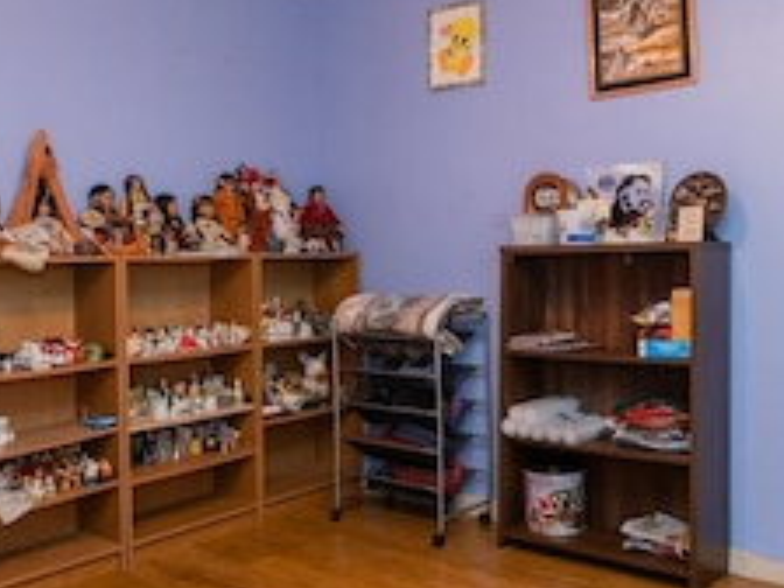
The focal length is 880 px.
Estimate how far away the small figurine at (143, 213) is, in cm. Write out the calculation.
Endpoints: (137, 173), (144, 253)
Physical size: about 34.4 cm
Size in the image = sqrt((144 - 137)^2 + (253 - 173)^2) = 80 px
Distance = focal length * physical size / size in the image = 880 * 34.4 / 80 = 378.4 cm
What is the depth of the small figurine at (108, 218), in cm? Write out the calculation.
Endpoints: (91, 186), (117, 252)
Physical size: about 29.7 cm
Size in the image = sqrt((117 - 91)^2 + (252 - 186)^2) = 71 px
Distance = focal length * physical size / size in the image = 880 * 29.7 / 71 = 368.1 cm
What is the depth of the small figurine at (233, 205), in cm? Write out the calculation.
Endpoints: (234, 170), (238, 250)
Physical size: about 37.5 cm
Size in the image = sqrt((238 - 234)^2 + (250 - 170)^2) = 80 px
Distance = focal length * physical size / size in the image = 880 * 37.5 / 80 = 412.5 cm
